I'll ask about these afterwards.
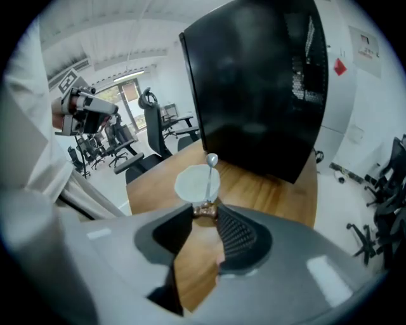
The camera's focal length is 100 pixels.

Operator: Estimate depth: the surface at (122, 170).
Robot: Around 20.3 inches.
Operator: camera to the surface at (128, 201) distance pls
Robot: Around 11.5 inches.
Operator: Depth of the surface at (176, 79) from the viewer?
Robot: Around 102.7 inches.
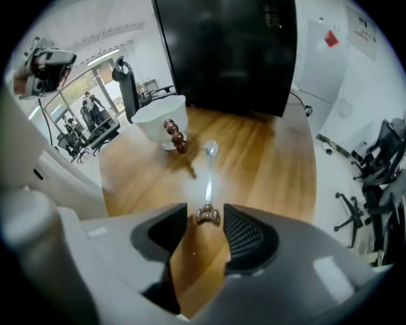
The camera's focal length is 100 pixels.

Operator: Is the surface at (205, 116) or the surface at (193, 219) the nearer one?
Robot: The surface at (193, 219).
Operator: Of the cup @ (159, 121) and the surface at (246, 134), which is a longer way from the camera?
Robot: The surface at (246, 134).
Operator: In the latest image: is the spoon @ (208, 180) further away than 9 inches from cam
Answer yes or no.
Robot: No.
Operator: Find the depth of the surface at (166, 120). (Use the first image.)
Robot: Around 102.4 inches.
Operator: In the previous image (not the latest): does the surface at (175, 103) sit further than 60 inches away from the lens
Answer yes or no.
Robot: Yes.
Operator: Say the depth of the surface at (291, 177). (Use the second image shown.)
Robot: Around 4.8 inches.
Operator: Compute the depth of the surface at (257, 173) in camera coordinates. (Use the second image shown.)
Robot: Around 5.5 inches.
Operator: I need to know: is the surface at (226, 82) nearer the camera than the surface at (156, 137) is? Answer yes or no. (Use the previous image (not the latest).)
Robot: Yes.
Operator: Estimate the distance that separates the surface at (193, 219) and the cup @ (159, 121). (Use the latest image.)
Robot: Around 5.8 inches.
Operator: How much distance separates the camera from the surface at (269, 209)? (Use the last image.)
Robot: Around 4.1 inches.
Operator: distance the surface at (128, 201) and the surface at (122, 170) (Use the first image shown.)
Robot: Around 13.8 inches.
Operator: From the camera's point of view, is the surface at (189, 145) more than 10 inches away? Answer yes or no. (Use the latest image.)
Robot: No.
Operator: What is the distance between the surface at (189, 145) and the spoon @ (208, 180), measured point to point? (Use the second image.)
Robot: Around 3.7 inches.
